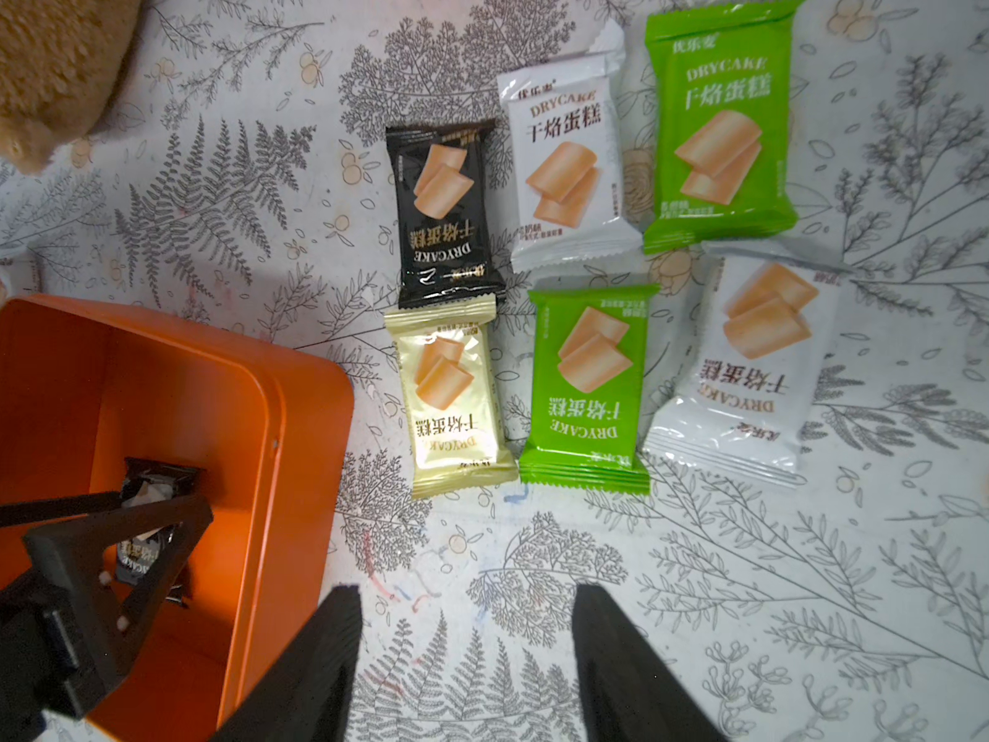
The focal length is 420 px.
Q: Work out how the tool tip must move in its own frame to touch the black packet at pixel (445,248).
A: 1.1 cm to the left; 5.0 cm up; 12.9 cm forward
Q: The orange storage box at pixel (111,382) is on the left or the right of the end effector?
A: left
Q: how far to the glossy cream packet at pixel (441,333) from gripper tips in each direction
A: 1.3 cm to the left; 1.8 cm up; 11.1 cm forward
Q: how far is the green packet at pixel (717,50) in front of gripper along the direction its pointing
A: roughly 12.9 cm
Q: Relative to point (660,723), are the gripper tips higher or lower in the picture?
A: higher
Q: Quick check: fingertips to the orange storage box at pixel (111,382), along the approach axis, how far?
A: roughly 17.4 cm
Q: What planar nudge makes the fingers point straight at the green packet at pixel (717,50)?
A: 9.3 cm to the right; 11.9 cm up
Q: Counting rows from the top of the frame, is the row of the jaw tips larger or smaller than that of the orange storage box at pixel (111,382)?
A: larger
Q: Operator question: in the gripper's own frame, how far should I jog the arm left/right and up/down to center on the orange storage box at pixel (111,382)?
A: 23.3 cm to the left; 3.9 cm down
